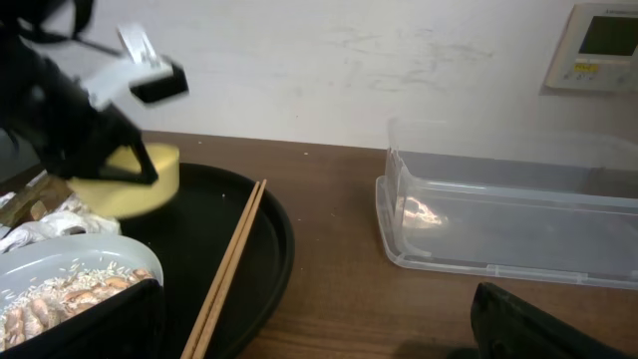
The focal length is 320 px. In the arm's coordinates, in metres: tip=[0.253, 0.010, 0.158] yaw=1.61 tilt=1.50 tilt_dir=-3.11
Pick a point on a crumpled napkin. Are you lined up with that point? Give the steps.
Crumpled napkin: pixel (45, 228)
Where the gripper would land if it went straight down: below the image
Offset right in the image ~ -0.273 m
Offset up in the image ~ 0.198 m
Image right, in the arm's axes = (cos(yaw), sin(yaw)) = (cos(1.61), sin(1.61)) = (-0.039, 0.999)
Image up, in the arm's axes = (-sin(yaw), cos(yaw)) = (-0.999, -0.039)
Move = offset right * image right + offset up * image up = -0.273 * (-0.039, 0.999) + 0.198 * (-0.999, -0.039) = (-0.187, -0.280) m
Target = tip + move = (0.253, 0.010) + (-0.187, -0.280) = (0.066, -0.270) m
Length of the move = sqrt((-0.187)**2 + (-0.280)**2) = 0.337 m
Lined up (within 0.02 m)? 0.337 >= 0.02, so no
